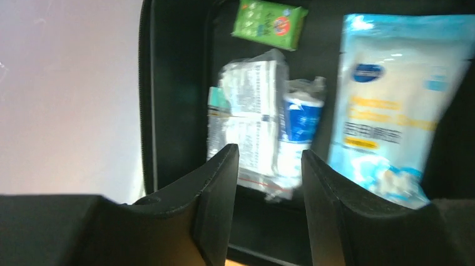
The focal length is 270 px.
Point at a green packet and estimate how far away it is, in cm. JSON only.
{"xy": [269, 22], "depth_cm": 23.2}
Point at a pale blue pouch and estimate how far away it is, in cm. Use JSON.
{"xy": [388, 103], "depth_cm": 21.0}
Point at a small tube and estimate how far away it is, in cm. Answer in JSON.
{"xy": [300, 128], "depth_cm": 22.7}
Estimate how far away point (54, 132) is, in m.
0.272
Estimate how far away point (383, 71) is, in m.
0.210
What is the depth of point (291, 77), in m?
0.251
